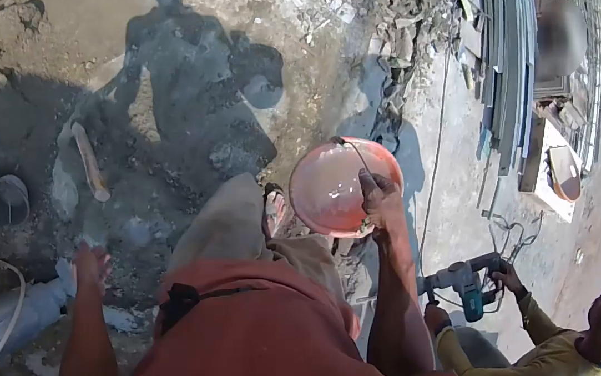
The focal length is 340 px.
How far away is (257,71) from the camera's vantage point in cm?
135.7

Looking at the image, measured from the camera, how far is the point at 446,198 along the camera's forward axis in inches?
63.98

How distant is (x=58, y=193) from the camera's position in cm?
117.1

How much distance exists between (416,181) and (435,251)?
38.0 centimetres

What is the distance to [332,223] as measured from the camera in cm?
72.6

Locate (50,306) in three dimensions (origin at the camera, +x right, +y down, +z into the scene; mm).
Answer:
(-919, 491, 991)

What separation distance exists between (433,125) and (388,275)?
1285mm

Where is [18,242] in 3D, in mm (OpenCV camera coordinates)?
(-1200, 282, 1105)

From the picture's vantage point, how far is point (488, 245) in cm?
178.0

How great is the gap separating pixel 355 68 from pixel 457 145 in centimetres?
68.3

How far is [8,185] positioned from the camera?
3.193ft

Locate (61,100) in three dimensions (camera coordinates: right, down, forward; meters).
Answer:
(-1.006, -0.357, 1.155)

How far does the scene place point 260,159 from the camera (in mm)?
1375

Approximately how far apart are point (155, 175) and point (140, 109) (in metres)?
0.28

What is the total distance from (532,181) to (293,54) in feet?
5.15

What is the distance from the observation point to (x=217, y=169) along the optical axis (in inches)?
47.87

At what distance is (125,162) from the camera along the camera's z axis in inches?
42.73
